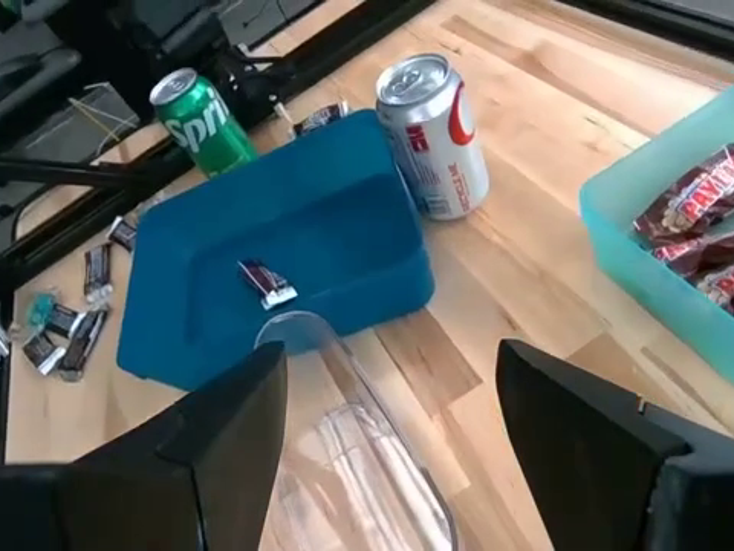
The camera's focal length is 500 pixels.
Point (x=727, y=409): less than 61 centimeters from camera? Yes.
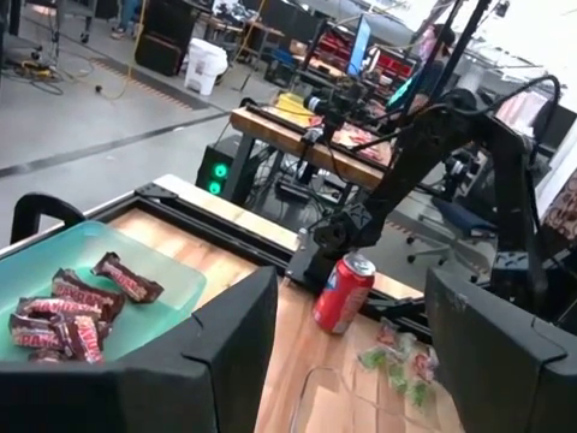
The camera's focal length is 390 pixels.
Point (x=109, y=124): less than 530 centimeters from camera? Yes.
